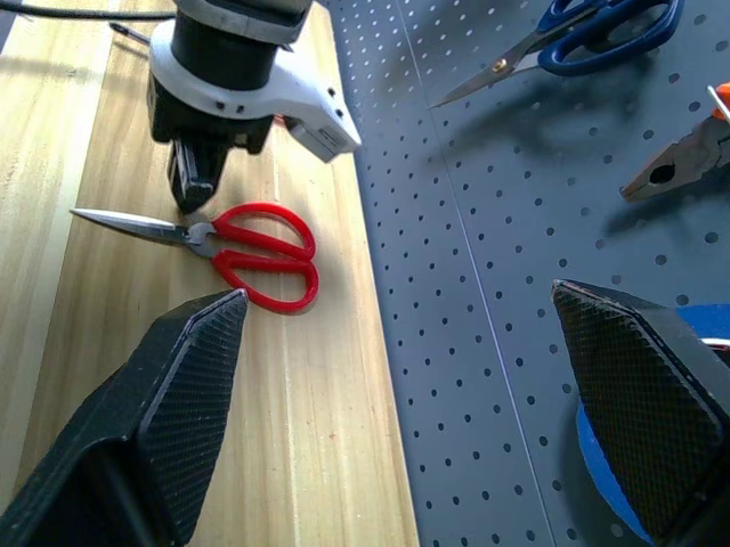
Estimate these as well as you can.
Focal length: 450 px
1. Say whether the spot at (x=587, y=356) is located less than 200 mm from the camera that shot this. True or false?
true
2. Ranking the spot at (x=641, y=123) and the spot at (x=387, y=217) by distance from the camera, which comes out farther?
The spot at (x=387, y=217) is the more distant one.
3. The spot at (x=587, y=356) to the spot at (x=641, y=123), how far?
Estimated: 237 mm.
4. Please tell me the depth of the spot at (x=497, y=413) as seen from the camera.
It's roughly 293 mm from the lens.
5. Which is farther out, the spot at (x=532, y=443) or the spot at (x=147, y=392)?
Farther: the spot at (x=532, y=443)
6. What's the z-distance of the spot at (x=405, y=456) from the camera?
The depth is 341 mm.
